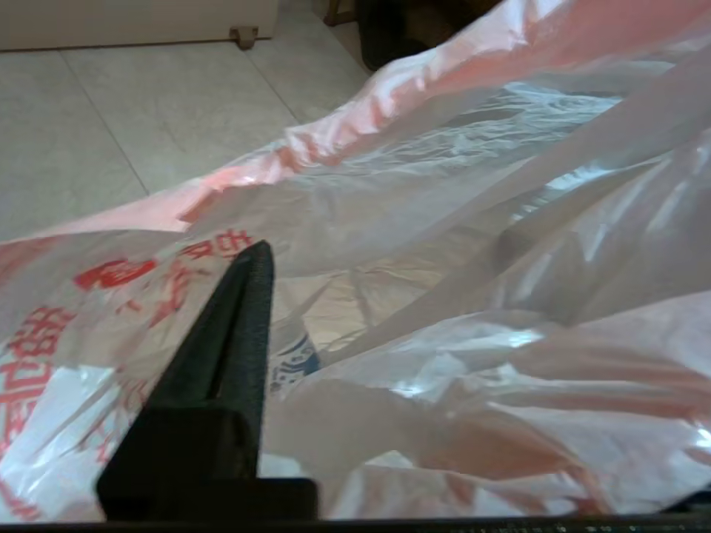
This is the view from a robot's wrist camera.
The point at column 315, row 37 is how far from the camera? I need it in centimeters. 99.2 cm
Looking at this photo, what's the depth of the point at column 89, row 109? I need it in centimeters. 76.5 cm
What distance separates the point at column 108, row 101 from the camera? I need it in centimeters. 78.1 cm
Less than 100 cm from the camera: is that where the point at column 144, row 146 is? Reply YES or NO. YES
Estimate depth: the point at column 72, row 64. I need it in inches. 31.1 in
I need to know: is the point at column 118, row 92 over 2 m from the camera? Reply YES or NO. NO
